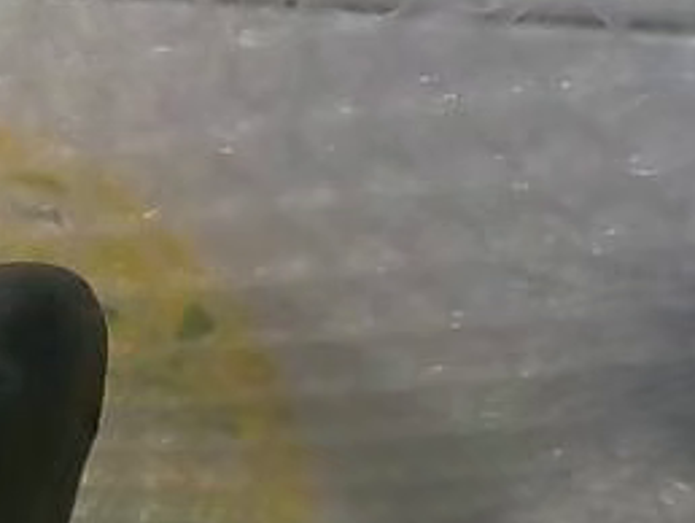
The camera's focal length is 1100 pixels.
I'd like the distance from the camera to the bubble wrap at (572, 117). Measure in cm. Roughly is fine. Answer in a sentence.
That's 10 centimeters.
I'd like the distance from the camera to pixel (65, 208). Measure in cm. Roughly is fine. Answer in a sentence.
That's 13 centimeters.
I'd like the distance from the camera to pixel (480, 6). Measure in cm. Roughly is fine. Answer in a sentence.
That's 10 centimeters.
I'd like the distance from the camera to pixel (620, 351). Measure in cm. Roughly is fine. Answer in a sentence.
That's 11 centimeters.
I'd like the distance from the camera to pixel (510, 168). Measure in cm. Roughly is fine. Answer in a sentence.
That's 10 centimeters.
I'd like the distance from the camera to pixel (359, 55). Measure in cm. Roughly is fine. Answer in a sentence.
That's 10 centimeters.
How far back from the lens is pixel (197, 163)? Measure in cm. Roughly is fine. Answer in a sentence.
I'd say 12 centimeters.
